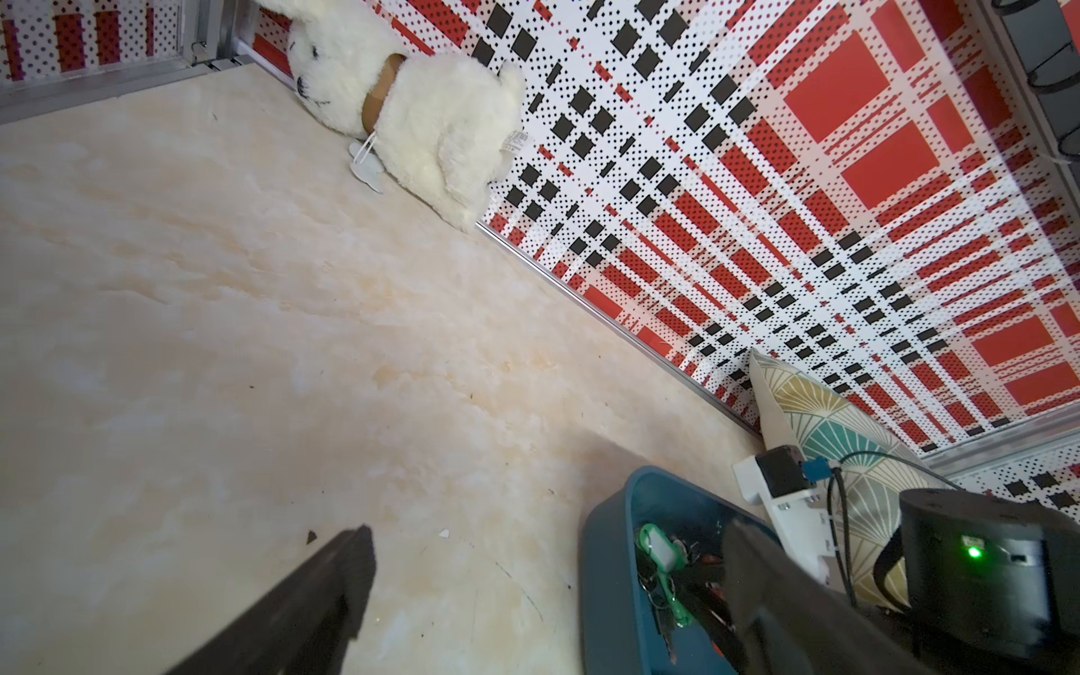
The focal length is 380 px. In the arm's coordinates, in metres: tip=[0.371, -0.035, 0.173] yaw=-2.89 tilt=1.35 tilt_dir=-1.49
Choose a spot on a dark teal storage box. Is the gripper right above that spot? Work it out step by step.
Dark teal storage box: at (658, 498)
Going straight down, the gripper lands at: (341, 656)
Gap right in the image ≈ 0.208 m
Gap up in the image ≈ 0.114 m
Image right, in the arm's axes = (cos(yaw), sin(yaw)) = (cos(-2.89), sin(-2.89)) = (-0.969, -0.249)
Image up, in the arm's axes = (-sin(yaw), cos(yaw)) = (0.249, -0.969)
Move = gap right × image right + gap up × image up = 0.208 × (-0.969, -0.249) + 0.114 × (0.249, -0.969) = (-0.173, -0.162) m
Target = tip + move = (0.371, -0.035) + (-0.173, -0.162) = (0.198, -0.197) m
Distance to move = √((-0.173)² + (-0.162)²) = 0.237 m
Lined up (within 0.02 m)? 0.237 ≥ 0.02, so no
